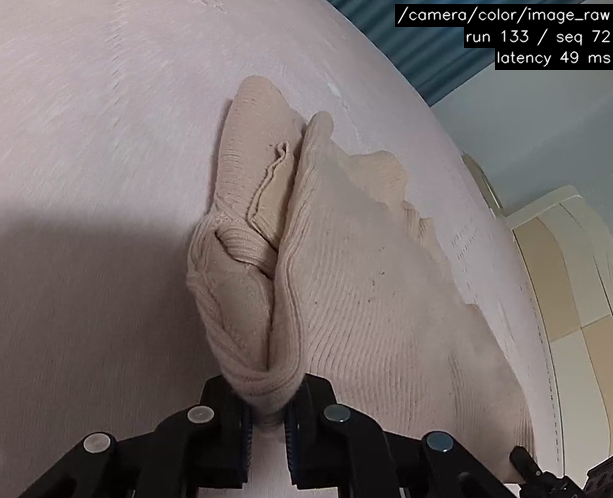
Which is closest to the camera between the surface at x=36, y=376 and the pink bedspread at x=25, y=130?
the surface at x=36, y=376
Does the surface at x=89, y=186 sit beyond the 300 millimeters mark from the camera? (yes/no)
no
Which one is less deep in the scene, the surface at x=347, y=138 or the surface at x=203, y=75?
the surface at x=203, y=75
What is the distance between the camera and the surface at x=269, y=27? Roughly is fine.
413 millimeters
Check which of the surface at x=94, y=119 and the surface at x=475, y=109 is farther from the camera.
the surface at x=475, y=109
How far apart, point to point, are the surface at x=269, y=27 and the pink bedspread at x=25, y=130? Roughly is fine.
415 millimeters
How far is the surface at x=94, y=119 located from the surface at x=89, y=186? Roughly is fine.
46 millimeters
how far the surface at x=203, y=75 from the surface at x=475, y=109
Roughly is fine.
2309 millimeters
